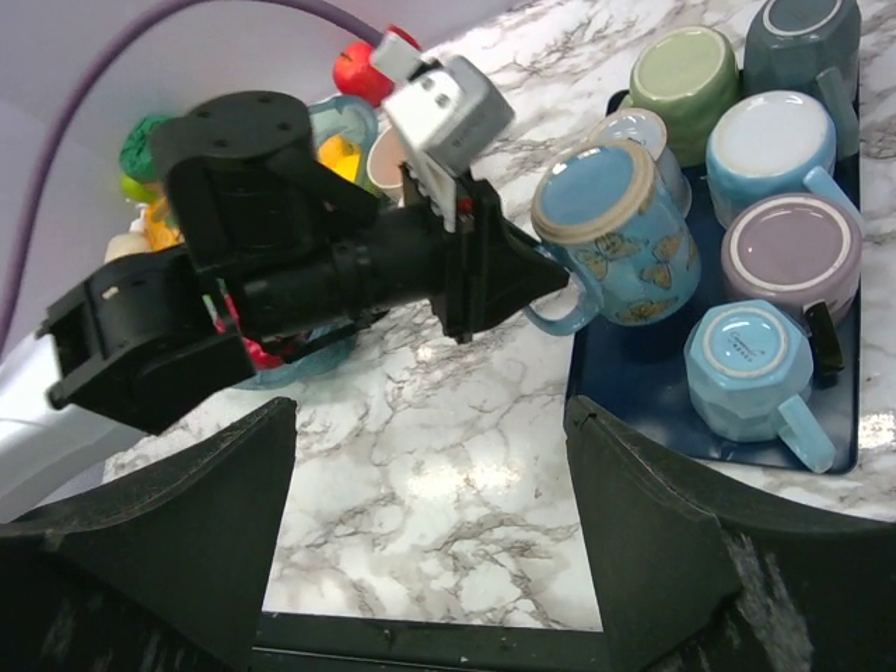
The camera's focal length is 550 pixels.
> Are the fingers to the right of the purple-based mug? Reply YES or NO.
NO
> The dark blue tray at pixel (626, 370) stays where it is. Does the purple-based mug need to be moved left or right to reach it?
Left
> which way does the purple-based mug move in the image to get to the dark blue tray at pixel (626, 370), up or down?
Down
